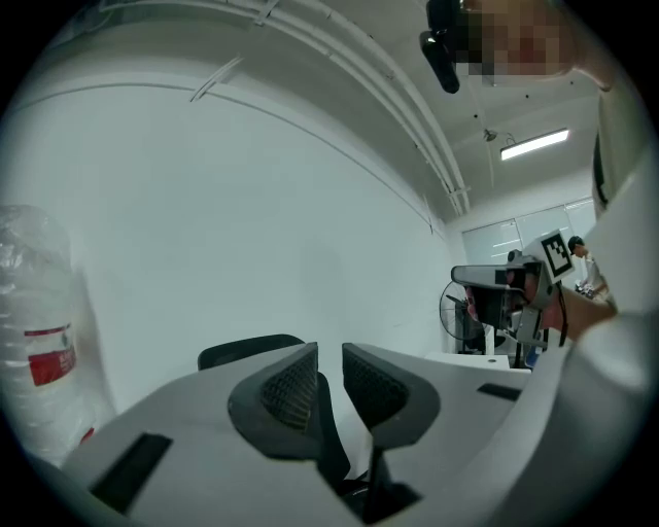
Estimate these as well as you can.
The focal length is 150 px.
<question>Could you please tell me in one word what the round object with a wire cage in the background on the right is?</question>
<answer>Fan</answer>
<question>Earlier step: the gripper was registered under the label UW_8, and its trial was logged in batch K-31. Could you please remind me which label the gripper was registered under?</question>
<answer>The gripper was registered under the label UW_8.</answer>
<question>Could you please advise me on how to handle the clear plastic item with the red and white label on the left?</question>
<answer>Grip it gently with even pressure so the thin plastic isn't crushed or torn.</answer>
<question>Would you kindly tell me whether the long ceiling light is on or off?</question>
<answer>Switched on</answer>
<question>How much is the distance from the white wall near (257, 205) to point (470, 223)? Answer in a sentence.</question>
<answer>Measured point to point, the white wall near (257, 205) and point (470, 223) are 3.747 meters apart.</answer>
